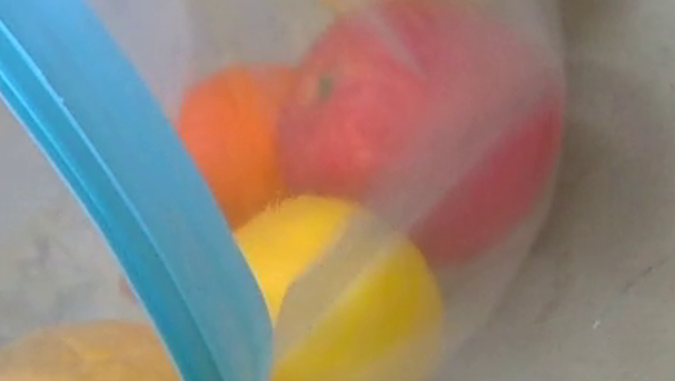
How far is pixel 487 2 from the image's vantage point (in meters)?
0.286

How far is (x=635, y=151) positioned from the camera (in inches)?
10.85

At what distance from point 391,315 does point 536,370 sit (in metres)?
0.083

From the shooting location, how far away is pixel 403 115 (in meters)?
0.255

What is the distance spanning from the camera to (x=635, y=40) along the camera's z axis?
0.919 feet

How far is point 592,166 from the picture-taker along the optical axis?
0.926 ft

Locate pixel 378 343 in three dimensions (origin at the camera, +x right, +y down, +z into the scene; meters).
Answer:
(0.011, 0.041, 0.223)

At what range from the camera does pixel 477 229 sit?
0.264m

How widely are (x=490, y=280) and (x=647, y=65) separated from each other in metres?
0.083

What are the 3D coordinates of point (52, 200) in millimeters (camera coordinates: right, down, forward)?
(-155, 5, 438)

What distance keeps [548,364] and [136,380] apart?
0.550ft

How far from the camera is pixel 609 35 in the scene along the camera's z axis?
0.935 feet

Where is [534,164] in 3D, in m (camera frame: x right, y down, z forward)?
(0.061, -0.007, 0.271)

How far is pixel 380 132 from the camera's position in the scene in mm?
253

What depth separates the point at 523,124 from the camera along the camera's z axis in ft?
0.885
